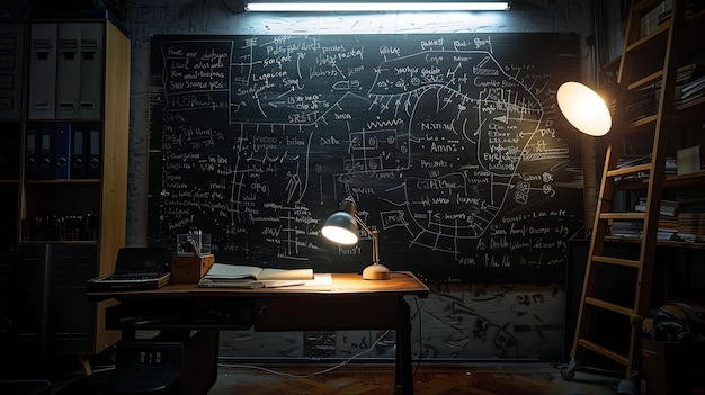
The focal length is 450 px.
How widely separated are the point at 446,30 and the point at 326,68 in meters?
0.95

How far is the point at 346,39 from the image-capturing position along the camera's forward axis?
3.37 m

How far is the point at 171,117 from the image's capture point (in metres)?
3.35

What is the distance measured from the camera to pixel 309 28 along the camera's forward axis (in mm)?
3404

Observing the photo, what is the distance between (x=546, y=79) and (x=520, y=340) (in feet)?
6.36

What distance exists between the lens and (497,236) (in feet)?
10.9

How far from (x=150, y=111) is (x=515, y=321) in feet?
10.2

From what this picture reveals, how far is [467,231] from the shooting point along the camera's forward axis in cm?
331

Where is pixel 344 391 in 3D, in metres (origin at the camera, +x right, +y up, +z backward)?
(-0.05, -1.20, -2.80)

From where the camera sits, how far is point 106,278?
2.17 meters

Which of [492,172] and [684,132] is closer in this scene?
[684,132]

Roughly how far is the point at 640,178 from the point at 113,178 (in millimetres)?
3430

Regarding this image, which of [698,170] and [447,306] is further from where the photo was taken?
[447,306]

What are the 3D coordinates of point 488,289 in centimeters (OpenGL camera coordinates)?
(100, -68, -333)

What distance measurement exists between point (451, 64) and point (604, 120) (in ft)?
3.79

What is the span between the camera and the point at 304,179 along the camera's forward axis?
3.32 m

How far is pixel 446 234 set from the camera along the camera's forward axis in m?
3.31

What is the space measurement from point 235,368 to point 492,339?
186 cm

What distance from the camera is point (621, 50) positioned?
3232 millimetres

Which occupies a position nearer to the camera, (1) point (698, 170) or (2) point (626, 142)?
(1) point (698, 170)

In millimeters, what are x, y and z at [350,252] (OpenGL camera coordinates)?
(-12, -403, -3311)
